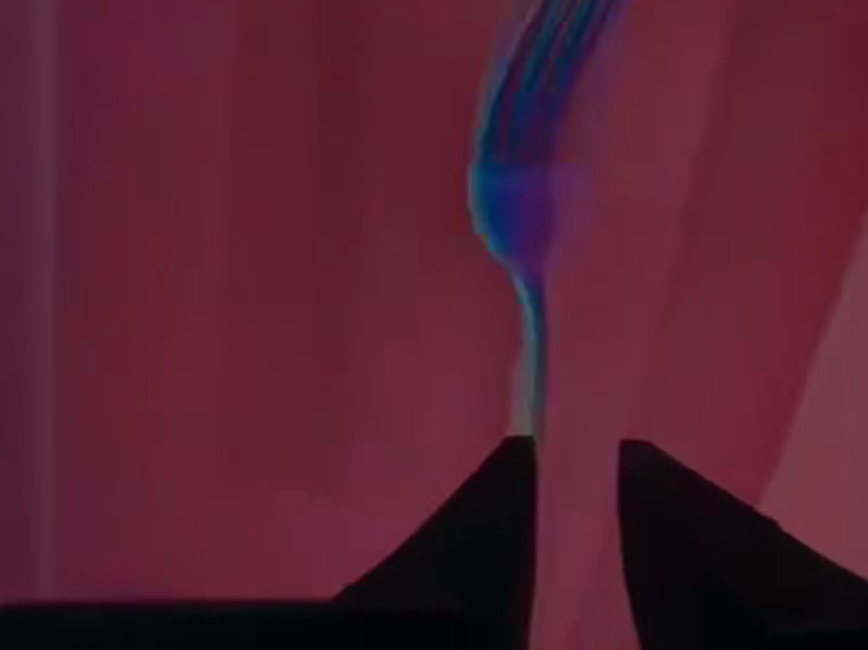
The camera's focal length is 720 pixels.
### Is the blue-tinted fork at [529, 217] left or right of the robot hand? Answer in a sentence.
To bring the tool in line with the blue-tinted fork at [529, 217], nudge it left.

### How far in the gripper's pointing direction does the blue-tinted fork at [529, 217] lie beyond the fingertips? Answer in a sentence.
The gripper's remaining advance to be level with the blue-tinted fork at [529, 217] is 2.2 inches.

